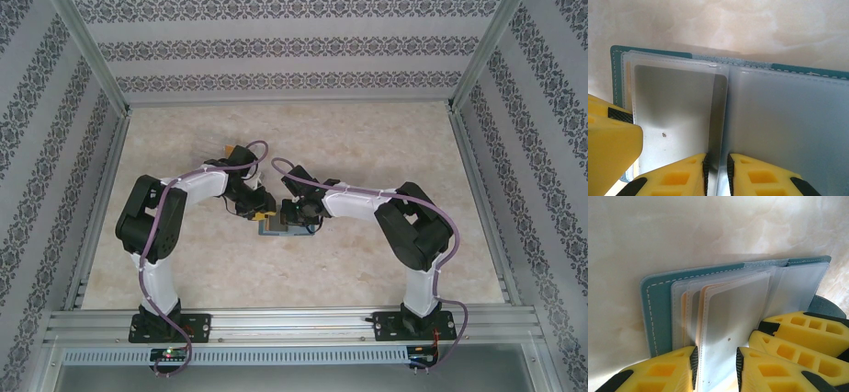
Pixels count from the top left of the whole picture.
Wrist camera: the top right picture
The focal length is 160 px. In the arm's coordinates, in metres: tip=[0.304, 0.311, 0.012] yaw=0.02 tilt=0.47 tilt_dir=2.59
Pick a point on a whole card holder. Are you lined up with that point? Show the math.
Whole card holder: at (811, 70)
Going straight down, the gripper lands at: (719, 160)
Error right in the picture ≈ 0.042 m
Error up in the picture ≈ 0.052 m
Picture right, in the arm's axes = (cos(yaw), sin(yaw)) = (cos(0.02), sin(0.02)) = (1.000, 0.020)
Picture up, in the arm's axes = (-sin(yaw), cos(yaw)) = (-0.020, 1.000)
Move = error right × picture right + error up × picture up = 0.042 × (1.000, 0.020) + 0.052 × (-0.020, 1.000) = (0.041, 0.053) m
Goal = tip + move = (0.304, 0.311) + (0.041, 0.053) = (0.345, 0.364) m
Distance to move = √(0.041² + 0.053²) = 0.067 m
Lined up (within 0.02 m)? 0.067 ≥ 0.02, so no
